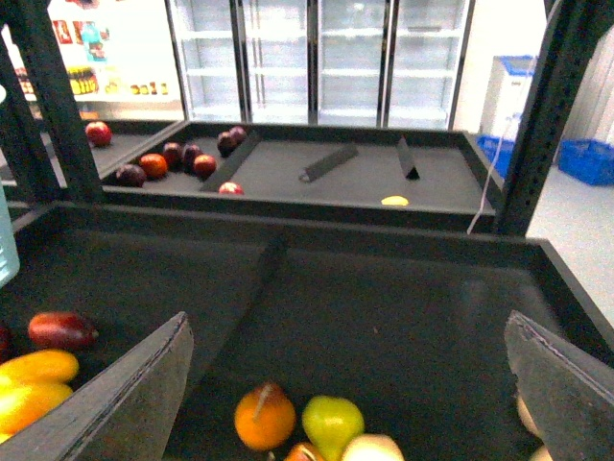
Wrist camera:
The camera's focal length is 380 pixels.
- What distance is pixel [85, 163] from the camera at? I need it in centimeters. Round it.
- Estimated at 97 cm.
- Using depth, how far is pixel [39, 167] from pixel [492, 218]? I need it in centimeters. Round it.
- I'd say 112 cm.
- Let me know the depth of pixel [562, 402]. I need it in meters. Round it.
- The camera is 0.08 m from pixel [562, 402].
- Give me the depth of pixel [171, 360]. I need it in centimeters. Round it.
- About 9 cm.
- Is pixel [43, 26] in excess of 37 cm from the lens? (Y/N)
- Y
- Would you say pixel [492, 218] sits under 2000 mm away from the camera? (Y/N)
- Y
